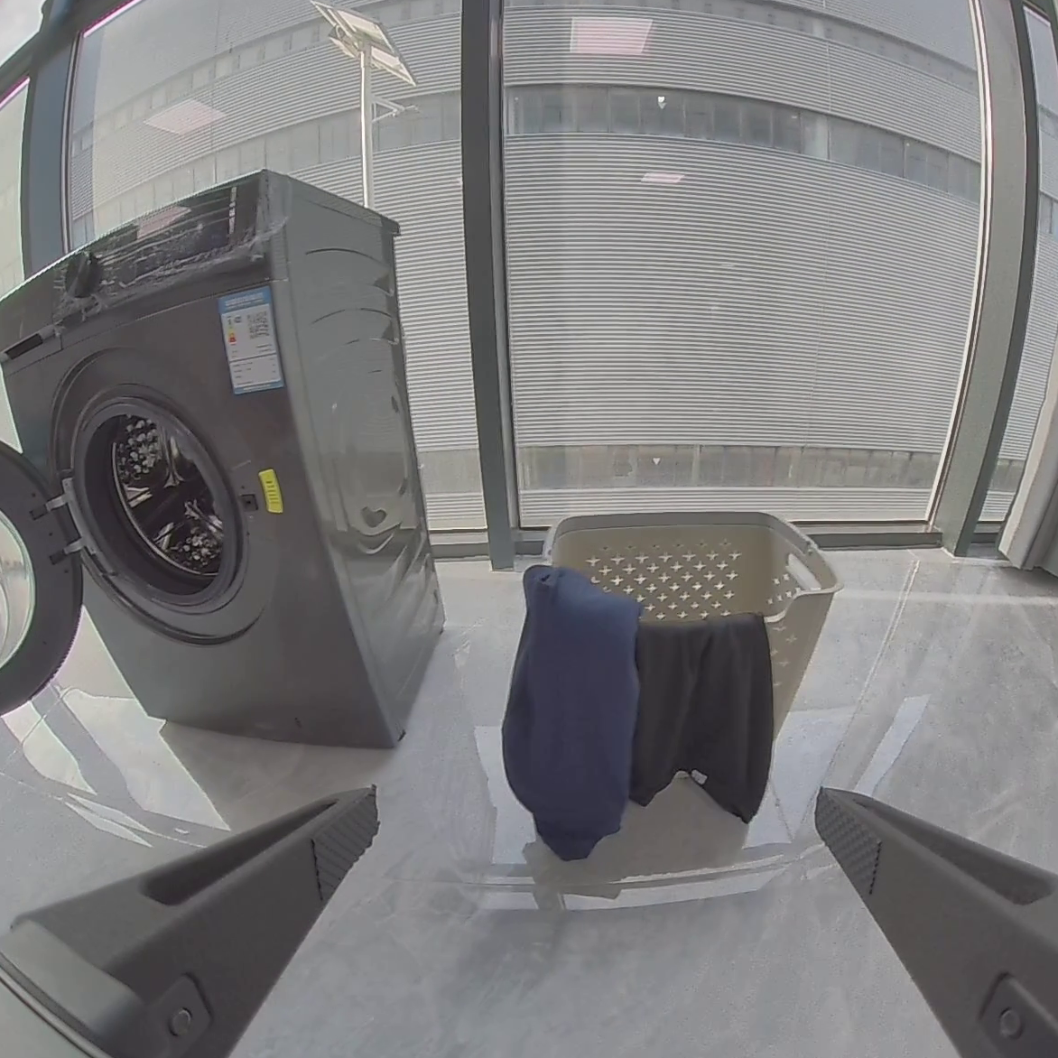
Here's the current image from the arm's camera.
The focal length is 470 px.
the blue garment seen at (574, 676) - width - 152 millimetres
